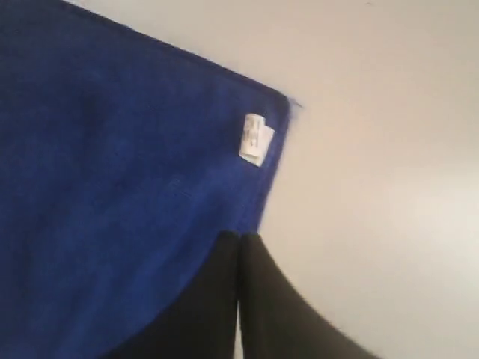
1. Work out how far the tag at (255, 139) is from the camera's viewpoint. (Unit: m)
about 0.229m
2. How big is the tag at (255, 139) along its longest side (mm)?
about 30mm
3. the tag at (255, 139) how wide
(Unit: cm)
about 1.8cm
